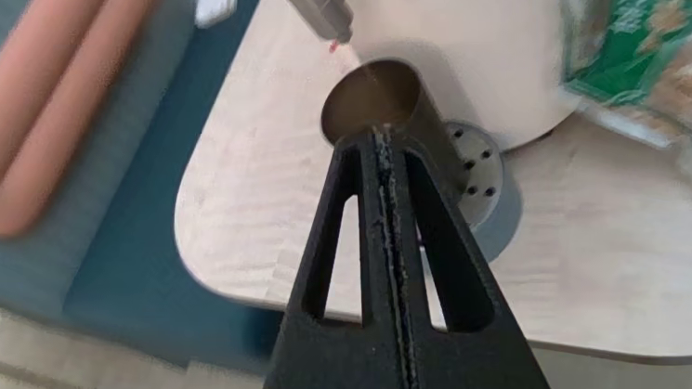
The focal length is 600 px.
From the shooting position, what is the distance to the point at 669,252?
40.9 centimetres

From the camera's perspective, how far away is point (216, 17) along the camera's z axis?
1.447m

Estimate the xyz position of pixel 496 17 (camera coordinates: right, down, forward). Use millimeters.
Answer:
(99, -117, 395)

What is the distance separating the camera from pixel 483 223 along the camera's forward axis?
17.14 inches

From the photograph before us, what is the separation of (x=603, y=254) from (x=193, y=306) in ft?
2.611

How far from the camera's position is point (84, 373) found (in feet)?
5.979

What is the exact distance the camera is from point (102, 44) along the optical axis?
4.185 feet

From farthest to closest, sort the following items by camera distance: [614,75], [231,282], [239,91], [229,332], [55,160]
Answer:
[55,160] → [229,332] → [239,91] → [231,282] → [614,75]

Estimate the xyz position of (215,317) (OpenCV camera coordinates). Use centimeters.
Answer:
(-22.2, 20.8, 101.8)

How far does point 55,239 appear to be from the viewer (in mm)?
1265

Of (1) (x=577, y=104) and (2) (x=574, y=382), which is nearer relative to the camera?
(1) (x=577, y=104)

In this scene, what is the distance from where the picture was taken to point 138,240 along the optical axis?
48.58 inches

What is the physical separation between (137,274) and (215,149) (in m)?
0.583

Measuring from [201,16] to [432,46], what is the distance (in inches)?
47.09

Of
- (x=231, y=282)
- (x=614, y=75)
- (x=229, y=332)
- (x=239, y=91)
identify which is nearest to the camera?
(x=614, y=75)

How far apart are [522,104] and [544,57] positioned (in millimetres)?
42

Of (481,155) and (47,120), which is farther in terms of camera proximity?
(47,120)

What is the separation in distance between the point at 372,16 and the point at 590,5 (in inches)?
6.79

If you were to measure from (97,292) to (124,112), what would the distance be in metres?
0.419

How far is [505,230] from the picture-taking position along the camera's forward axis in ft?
1.510

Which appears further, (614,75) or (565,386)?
(565,386)

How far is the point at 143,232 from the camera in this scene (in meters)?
1.250

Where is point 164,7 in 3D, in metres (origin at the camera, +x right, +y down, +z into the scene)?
(-0.446, -0.459, 1.436)
